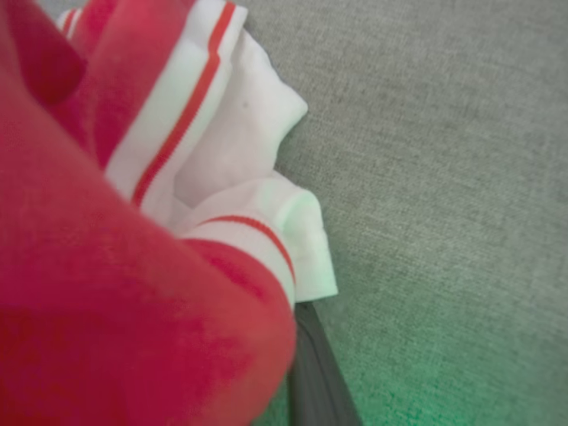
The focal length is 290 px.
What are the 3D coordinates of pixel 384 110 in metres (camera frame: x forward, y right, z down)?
(0.108, 0.037, -0.037)

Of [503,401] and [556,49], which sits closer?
[503,401]

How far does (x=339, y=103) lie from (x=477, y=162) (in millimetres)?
52

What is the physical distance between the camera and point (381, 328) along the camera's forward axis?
0.091 metres

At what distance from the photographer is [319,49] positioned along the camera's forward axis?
0.116m

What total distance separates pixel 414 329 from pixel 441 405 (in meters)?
0.023

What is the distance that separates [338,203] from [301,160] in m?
0.020

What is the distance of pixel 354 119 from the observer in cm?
10.8

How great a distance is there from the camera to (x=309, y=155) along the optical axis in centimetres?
10.5

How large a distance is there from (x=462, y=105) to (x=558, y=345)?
0.275 ft

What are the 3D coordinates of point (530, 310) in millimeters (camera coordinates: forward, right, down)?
(92, 76, 30)

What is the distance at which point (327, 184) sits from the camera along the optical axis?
0.102 m

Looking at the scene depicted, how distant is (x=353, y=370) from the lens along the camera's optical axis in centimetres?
8.9

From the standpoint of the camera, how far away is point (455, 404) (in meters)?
0.087

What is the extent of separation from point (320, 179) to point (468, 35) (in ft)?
0.279

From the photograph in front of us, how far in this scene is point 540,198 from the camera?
0.099 meters

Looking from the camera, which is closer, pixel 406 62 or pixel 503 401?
pixel 503 401

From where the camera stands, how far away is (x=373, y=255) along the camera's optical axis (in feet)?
0.315

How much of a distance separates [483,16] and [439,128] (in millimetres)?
58

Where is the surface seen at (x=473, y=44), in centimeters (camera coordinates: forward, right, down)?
(11.5, 7.4, -6.6)
